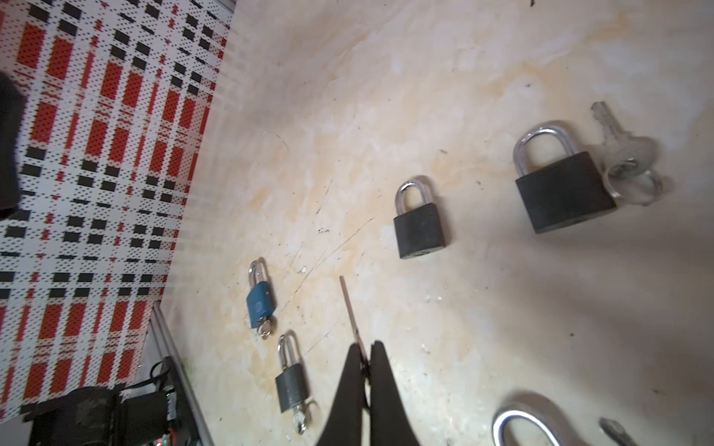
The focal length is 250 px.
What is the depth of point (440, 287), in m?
0.16
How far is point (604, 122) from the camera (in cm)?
12.1
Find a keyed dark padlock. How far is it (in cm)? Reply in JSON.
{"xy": [291, 386], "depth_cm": 22.3}
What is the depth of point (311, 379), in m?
0.22
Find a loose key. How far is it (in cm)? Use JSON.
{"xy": [628, 155], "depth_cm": 11.2}
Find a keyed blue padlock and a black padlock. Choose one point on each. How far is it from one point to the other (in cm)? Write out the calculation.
Keyed blue padlock: at (260, 303), depth ≈ 27.5 cm
Black padlock: at (421, 227), depth ≈ 16.4 cm
Difference in the image plane ≈ 17.1 cm
Depth difference = 27.5 − 16.4 = 11.1 cm
Straight-line distance = √(difference in the image plane² + depth difference²) = √(17.1² + 11.1²) = 20.4 cm
